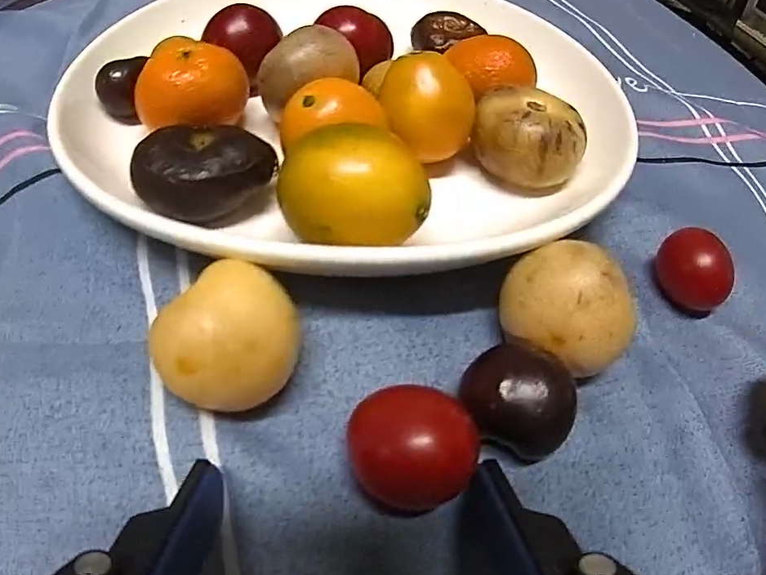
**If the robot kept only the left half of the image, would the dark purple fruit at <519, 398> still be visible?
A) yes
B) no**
B

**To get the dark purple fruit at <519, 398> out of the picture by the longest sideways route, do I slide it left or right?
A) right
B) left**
B

